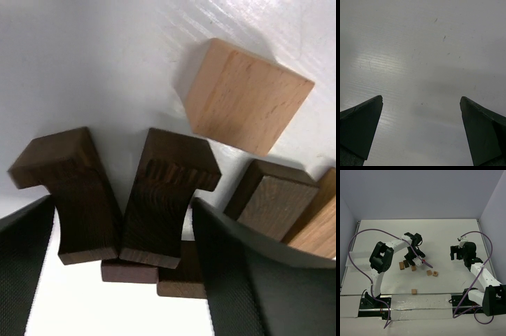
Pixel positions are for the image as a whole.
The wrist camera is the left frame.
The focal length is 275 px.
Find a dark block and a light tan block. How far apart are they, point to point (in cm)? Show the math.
Dark block: pixel (274, 200), depth: about 13.0 cm
Light tan block: pixel (245, 94), depth: about 8.8 cm
Offset across the image: about 5.0 cm
Depth offset = 13.0 - 8.8 = 4.2 cm
Straight-line distance = sqrt(offset across the image^2 + depth offset^2) = sqrt(5.0^2 + 4.2^2) = 6.5 cm
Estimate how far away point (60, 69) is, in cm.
11.5
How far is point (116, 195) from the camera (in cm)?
14.9
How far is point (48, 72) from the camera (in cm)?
11.6
